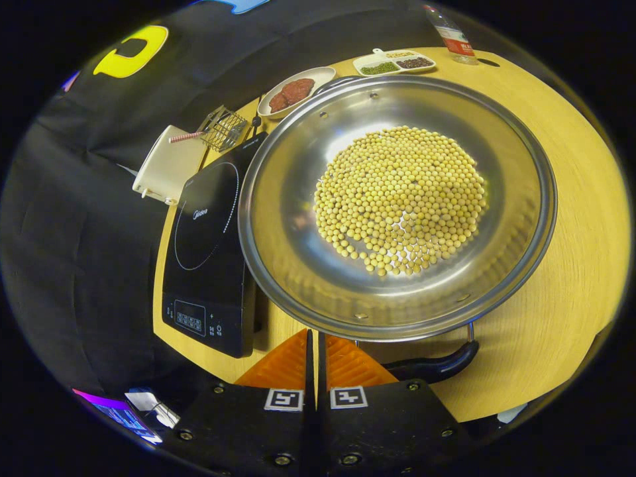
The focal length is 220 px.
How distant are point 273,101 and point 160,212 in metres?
0.741

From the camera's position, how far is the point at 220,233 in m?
0.266

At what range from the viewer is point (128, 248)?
67.6 centimetres

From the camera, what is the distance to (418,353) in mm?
154

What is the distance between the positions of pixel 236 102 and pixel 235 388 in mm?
750

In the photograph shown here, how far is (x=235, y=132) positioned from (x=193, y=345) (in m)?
0.525

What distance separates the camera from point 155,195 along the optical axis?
1.326 feet

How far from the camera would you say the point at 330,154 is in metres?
0.233

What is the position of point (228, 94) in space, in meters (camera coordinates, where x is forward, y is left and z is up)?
(0.468, 0.267, 0.507)

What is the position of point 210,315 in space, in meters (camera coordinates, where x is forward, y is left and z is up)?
(0.229, 0.136, -0.110)

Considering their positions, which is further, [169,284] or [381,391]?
[169,284]

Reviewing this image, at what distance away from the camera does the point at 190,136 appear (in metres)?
0.337

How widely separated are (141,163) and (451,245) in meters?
0.958

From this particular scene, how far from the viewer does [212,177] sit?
0.329 meters

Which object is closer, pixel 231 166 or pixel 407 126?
pixel 407 126

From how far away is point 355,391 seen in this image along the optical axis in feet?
0.198

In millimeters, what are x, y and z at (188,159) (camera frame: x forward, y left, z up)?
(451, 339, 239)

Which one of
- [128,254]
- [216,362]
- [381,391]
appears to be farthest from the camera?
[128,254]

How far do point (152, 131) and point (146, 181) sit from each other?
36.0 centimetres

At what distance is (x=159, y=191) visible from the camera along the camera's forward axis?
15.50 inches

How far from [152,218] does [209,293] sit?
0.803 m

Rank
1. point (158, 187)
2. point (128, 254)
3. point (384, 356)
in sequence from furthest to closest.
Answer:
point (128, 254) > point (158, 187) > point (384, 356)

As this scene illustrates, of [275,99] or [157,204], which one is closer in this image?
[275,99]
